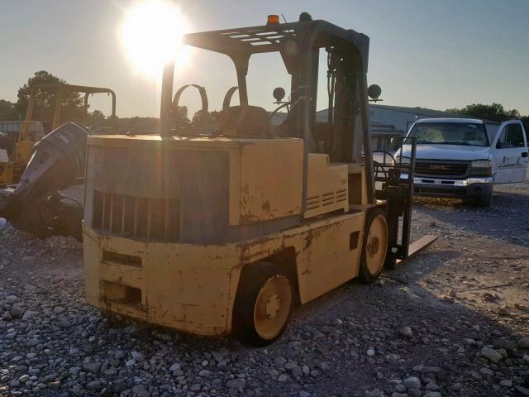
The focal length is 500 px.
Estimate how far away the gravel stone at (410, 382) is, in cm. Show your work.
Opposite edges: (403, 383), (421, 383)
Actual size ~ 12.2 cm
Size in the image = 421 - 403 = 18 px
Depth = focal length * actual size / size in the image = 500 * 12.2 / 18 = 338.9 cm
